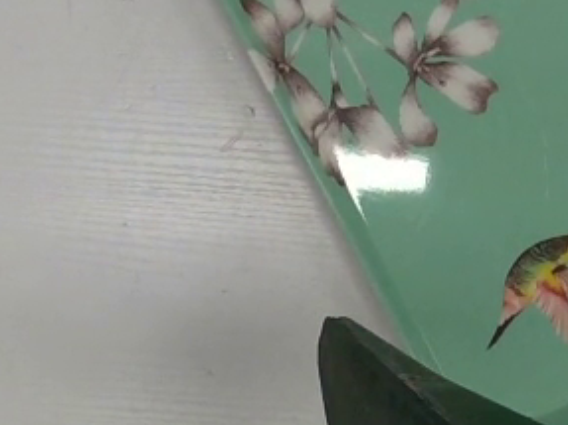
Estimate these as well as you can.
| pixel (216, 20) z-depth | 0.339 meters. |
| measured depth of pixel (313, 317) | 0.339 meters. |
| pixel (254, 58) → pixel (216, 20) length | 0.031 meters. |
